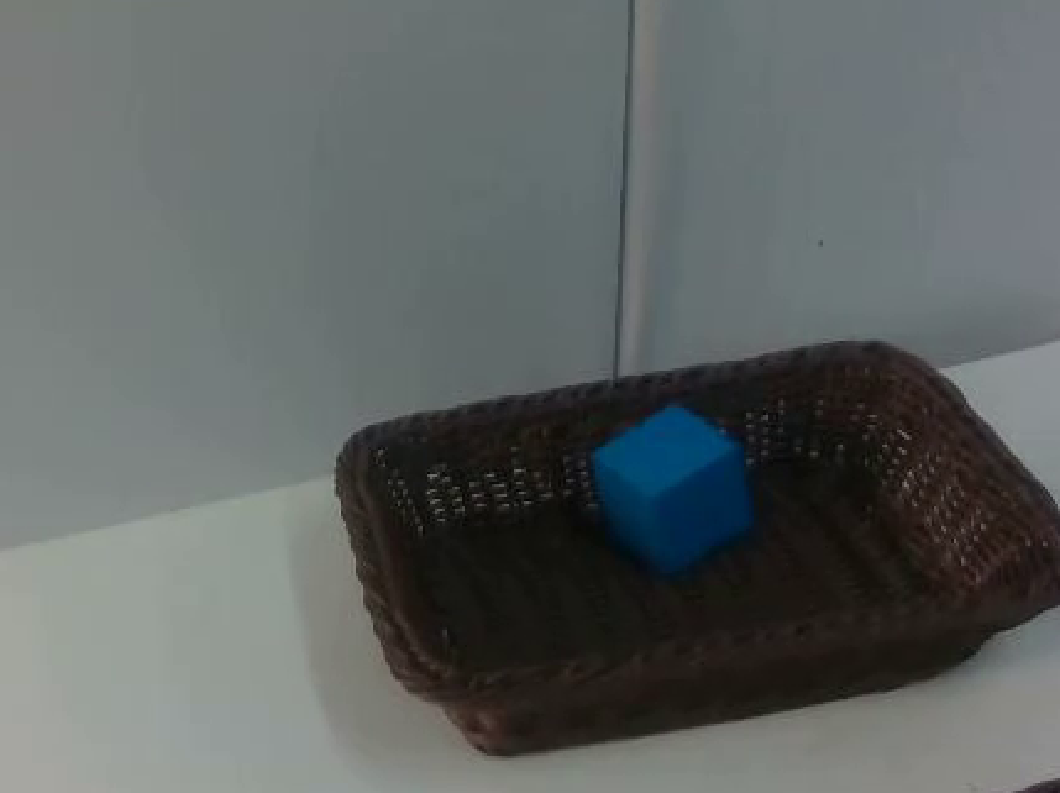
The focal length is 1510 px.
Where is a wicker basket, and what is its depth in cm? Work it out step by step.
Pixel: (905, 544)
Edges: (366, 603), (1040, 484)
Span in the image = √((1040 - 366)² + (603 - 484)²) = 684 px
Real span ≈ 29.7 cm
Distance from the camera = focal length · real span / span in the image = 1510 · 29.7 / 684 = 65.6 cm
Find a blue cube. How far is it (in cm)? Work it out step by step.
Pixel: (673, 475)
Edges: (609, 526), (742, 449)
Span in the image = √((742 - 609)² + (526 - 449)²) = 154 px
Real span ≈ 7.0 cm
Distance from the camera = focal length · real span / span in the image = 1510 · 7.0 / 154 = 68.6 cm
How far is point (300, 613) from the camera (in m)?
0.741
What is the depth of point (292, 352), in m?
0.764
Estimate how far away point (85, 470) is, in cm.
77.9
